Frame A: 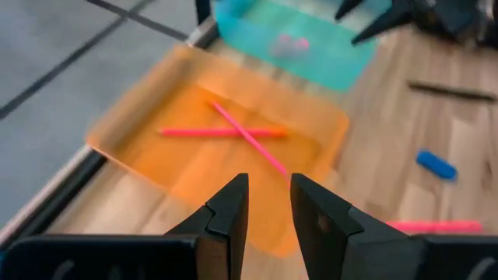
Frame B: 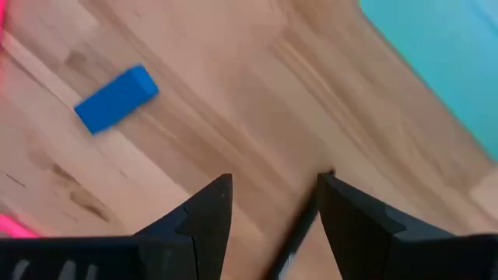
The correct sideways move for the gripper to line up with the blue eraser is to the left.
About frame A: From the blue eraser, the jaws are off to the left as seen in the photo.
